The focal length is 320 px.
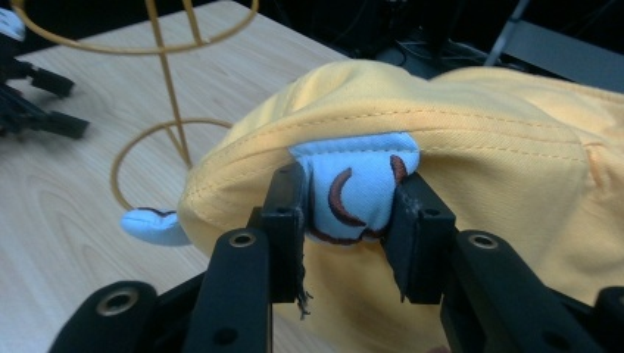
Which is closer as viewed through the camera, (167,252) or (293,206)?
(293,206)

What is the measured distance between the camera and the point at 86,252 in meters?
0.285

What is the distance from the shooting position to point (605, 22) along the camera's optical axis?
4.165 ft

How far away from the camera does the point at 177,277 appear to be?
27.9 centimetres

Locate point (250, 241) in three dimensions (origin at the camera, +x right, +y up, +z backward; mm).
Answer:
(-13, -14, -70)

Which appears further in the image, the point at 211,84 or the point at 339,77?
the point at 211,84

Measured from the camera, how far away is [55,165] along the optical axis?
13.57 inches

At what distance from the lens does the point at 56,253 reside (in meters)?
0.282

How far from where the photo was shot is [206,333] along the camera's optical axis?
4.8cm

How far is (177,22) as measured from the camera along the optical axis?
1.933 feet

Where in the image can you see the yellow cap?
(479,125)

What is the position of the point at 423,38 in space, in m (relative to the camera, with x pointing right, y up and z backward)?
(0.692, 0.852, -1.976)

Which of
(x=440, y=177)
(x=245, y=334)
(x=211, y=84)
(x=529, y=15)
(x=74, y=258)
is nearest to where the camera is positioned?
(x=245, y=334)

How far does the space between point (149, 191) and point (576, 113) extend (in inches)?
13.75

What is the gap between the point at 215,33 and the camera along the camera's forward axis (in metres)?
0.578

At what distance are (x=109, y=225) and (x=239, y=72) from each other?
0.297 m

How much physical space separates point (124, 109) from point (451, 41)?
2045 mm
